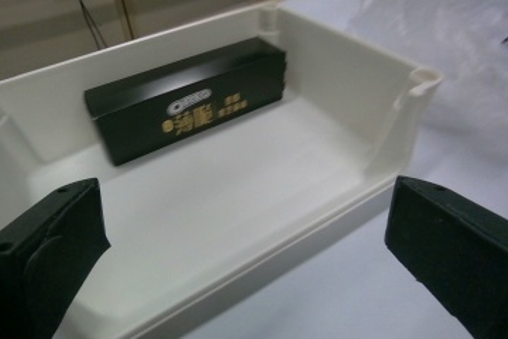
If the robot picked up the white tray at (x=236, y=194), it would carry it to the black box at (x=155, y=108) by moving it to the left in the frame.
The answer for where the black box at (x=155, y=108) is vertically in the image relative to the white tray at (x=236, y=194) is up.
